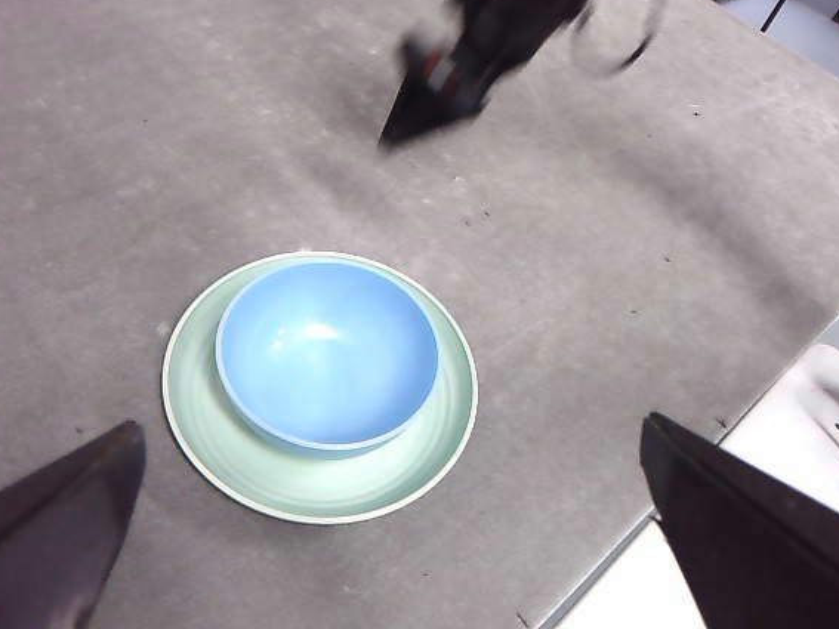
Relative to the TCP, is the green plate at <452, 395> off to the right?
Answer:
Yes
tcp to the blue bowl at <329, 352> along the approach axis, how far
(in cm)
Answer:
31.0 cm
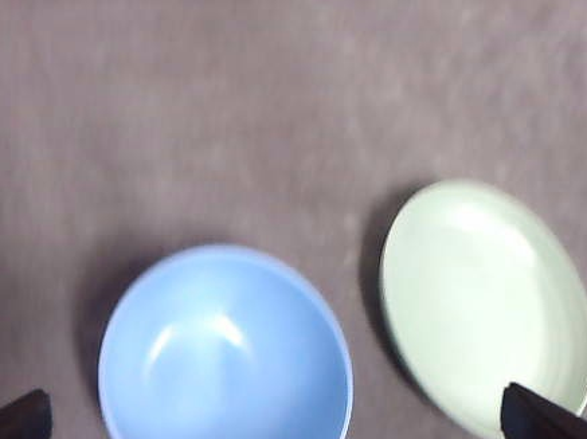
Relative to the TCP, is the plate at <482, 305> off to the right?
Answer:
Yes
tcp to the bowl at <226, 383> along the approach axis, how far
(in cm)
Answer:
20.8 cm
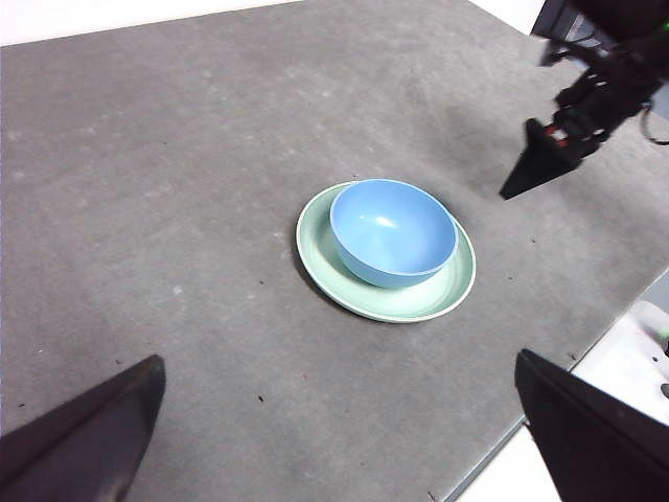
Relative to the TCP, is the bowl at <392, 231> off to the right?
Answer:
Yes
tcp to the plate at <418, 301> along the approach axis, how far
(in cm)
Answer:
34.1 cm
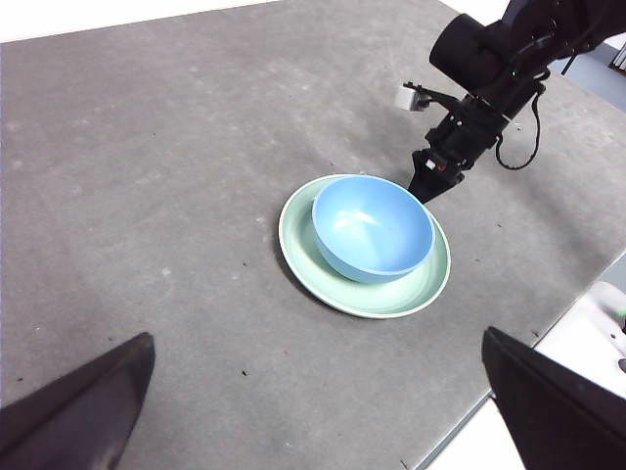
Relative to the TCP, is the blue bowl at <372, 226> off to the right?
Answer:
Yes
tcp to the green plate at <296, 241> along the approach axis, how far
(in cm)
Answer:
36.2 cm
